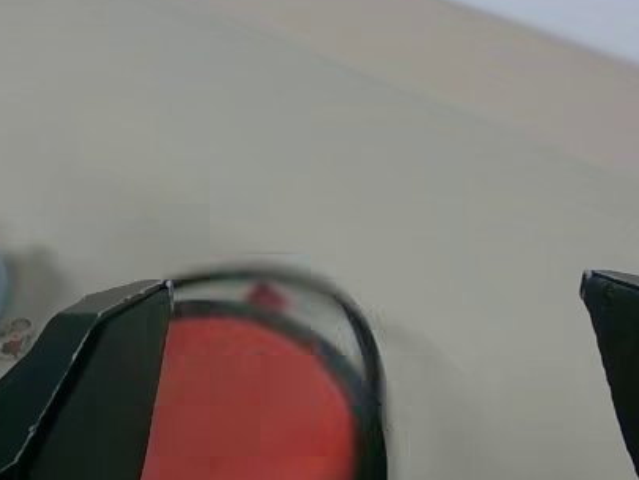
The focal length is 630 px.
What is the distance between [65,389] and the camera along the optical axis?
6.6 cm

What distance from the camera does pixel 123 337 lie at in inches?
3.15

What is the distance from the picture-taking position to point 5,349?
10.10 inches

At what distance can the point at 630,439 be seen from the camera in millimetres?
91

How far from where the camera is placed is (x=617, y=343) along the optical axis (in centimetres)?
9.3

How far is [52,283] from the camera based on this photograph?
0.282 m

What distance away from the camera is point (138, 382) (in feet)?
0.278
